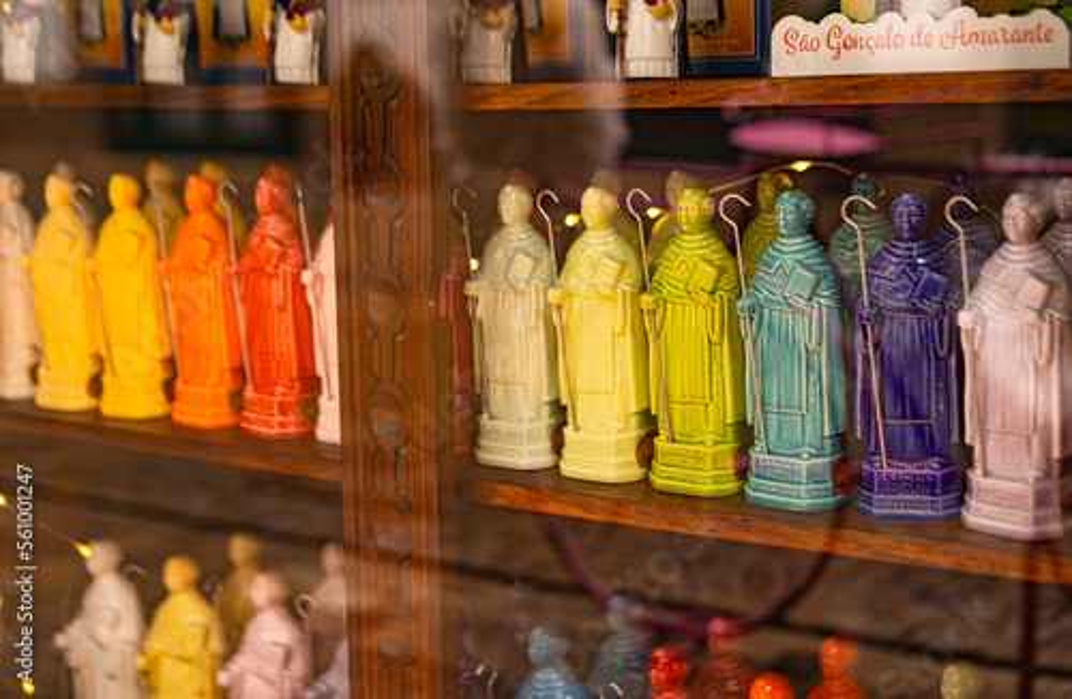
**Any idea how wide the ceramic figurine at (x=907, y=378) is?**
About 5.1 cm

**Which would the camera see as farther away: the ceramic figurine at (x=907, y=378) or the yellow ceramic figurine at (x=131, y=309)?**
The yellow ceramic figurine

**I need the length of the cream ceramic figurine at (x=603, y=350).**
About 16.3 cm

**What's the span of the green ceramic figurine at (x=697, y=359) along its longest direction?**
About 16.5 cm

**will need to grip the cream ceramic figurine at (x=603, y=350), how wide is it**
About 4.8 cm

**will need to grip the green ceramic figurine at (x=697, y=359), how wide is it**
About 4.9 cm

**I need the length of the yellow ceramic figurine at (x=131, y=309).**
About 15.3 cm

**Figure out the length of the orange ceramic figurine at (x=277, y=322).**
About 15.5 cm

